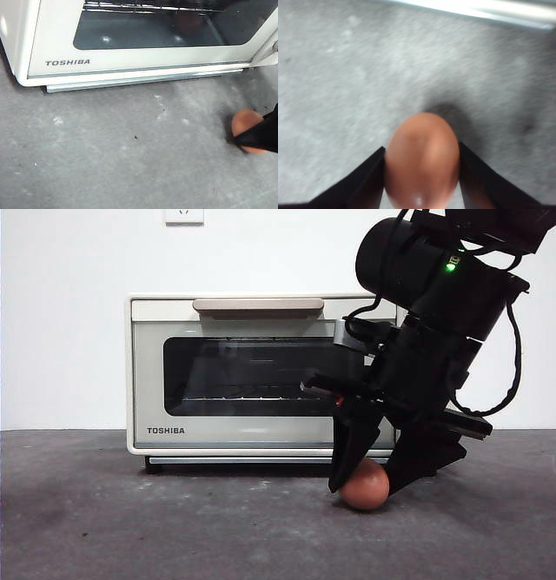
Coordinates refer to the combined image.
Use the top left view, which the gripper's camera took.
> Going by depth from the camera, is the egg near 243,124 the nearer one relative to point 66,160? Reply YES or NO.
NO
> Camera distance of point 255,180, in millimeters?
Depth: 410mm.
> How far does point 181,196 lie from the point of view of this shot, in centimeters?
About 36.4cm from the camera.
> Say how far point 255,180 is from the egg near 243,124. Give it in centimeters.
Looks like 7.0cm.
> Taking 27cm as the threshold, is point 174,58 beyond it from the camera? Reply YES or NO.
YES
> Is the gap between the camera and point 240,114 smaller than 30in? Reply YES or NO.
YES
